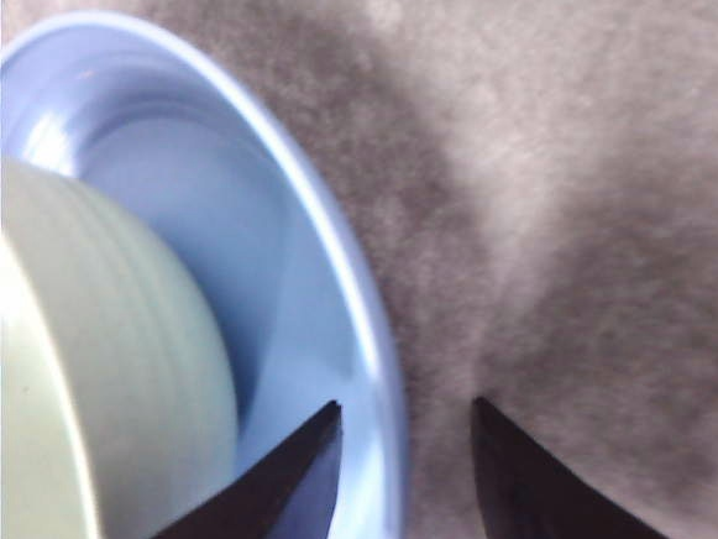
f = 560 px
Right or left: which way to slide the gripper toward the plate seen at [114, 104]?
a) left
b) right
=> a
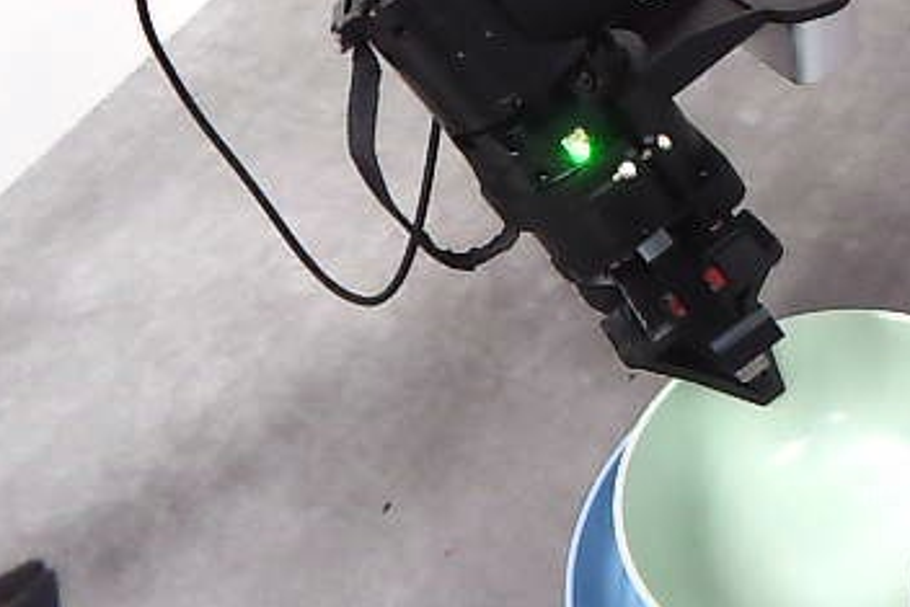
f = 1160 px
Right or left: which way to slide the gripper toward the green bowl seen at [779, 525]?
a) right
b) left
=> a
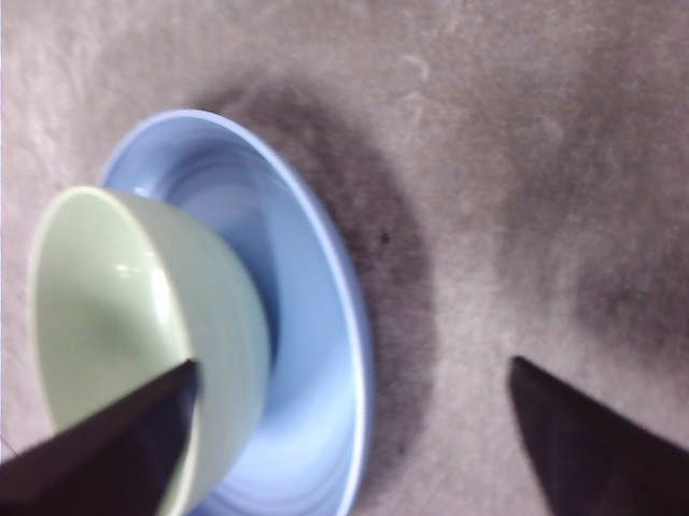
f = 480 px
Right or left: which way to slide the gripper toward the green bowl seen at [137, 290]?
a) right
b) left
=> b
